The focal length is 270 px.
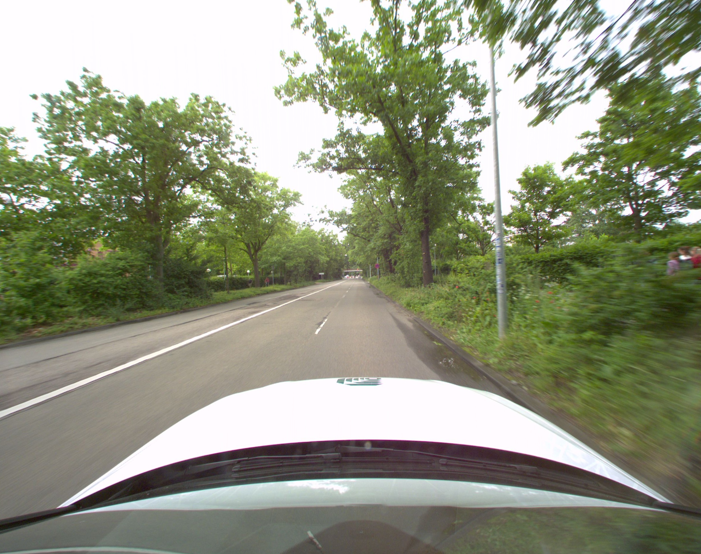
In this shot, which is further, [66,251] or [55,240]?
[66,251]

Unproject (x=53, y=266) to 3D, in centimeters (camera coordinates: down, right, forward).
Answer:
(-40, -1112, 1042)

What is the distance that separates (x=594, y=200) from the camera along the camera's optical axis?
42.6 ft

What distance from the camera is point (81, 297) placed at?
12.1 metres

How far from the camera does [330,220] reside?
33.3 m

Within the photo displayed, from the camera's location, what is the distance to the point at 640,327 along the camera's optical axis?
302 cm

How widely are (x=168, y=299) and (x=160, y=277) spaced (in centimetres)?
132

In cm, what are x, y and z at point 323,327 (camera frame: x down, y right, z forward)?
(147, -78, 809)

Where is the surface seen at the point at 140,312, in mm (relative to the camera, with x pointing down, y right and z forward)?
(1760, -10424, 13771)

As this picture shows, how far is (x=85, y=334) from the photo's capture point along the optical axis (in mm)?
9907

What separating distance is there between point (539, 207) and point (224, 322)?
21.2 m

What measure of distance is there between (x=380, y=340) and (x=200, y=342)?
427 centimetres

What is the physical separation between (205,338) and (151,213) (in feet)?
43.1

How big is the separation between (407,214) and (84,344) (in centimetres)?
1187

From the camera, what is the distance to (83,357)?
5.84 meters

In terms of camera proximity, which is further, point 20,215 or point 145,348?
point 20,215

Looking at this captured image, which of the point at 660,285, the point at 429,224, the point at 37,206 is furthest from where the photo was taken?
the point at 37,206

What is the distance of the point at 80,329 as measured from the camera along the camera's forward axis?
10.3m

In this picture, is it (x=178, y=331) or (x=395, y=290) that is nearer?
(x=178, y=331)

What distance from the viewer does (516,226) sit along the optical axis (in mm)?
18612

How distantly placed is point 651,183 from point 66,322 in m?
25.5

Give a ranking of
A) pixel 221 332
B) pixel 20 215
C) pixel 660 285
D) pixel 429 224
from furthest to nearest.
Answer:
pixel 20 215 > pixel 429 224 > pixel 221 332 > pixel 660 285

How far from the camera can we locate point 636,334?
9.72 feet
